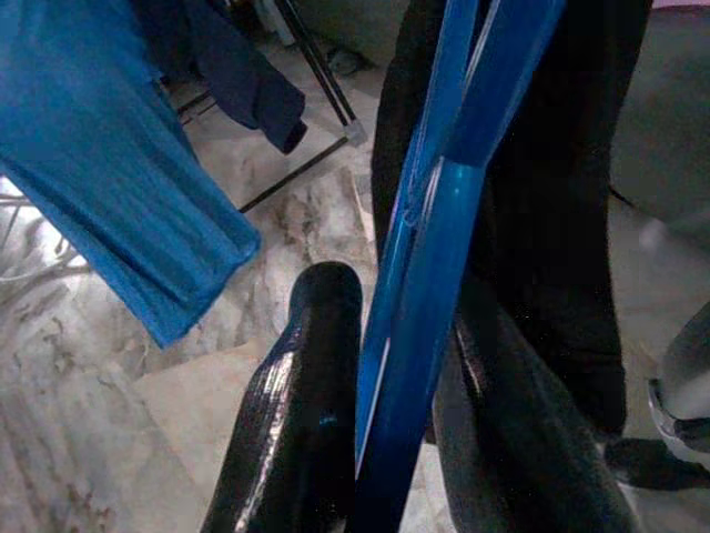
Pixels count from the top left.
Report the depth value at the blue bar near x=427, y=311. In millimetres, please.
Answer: About 61 millimetres.
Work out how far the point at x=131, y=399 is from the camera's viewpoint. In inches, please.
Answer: About 39.9 inches.
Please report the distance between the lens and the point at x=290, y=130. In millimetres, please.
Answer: About 691 millimetres.
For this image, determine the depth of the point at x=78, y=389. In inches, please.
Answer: About 42.6 inches.
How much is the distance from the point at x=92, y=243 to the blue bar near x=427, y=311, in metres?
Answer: About 0.704 metres.
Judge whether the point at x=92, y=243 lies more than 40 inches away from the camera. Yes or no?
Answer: No.
